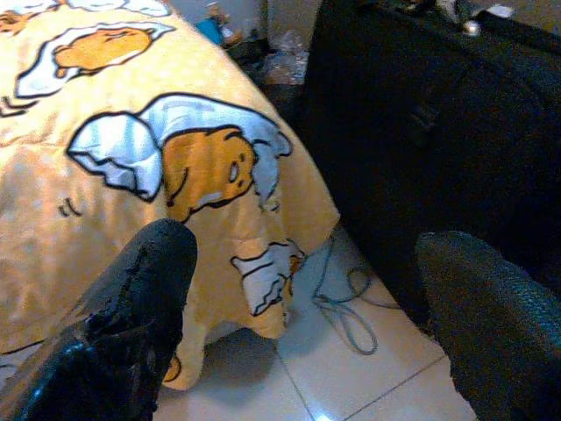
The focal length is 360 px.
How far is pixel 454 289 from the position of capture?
84mm

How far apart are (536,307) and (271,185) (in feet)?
1.66

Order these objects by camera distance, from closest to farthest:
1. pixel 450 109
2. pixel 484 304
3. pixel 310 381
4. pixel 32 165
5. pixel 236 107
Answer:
pixel 484 304 → pixel 32 165 → pixel 236 107 → pixel 450 109 → pixel 310 381

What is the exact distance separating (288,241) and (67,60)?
0.44 metres

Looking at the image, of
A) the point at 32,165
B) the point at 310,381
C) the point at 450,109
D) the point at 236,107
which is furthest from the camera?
the point at 310,381

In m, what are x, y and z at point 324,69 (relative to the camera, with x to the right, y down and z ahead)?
(0.111, -0.367, 0.945)

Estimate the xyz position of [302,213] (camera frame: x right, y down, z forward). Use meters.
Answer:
(0.036, 0.009, 0.646)

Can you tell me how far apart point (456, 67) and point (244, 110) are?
0.37m

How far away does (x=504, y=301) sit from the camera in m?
0.07

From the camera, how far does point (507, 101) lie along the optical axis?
536 mm

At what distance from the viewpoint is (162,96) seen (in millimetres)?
452

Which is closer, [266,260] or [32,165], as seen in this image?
[32,165]

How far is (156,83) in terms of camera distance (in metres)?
0.46

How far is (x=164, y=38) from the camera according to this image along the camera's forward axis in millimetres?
551

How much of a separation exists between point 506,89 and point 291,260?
46.6 centimetres

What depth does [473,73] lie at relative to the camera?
0.58 m

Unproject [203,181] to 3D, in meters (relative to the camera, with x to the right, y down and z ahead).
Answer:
(-0.107, -0.036, 0.484)

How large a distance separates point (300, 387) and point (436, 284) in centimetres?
78.1

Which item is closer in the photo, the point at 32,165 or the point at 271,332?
the point at 32,165

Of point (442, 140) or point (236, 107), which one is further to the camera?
point (442, 140)

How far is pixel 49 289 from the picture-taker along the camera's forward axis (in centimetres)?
43.0

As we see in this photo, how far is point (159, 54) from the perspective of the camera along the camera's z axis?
503mm

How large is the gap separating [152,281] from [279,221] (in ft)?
1.74
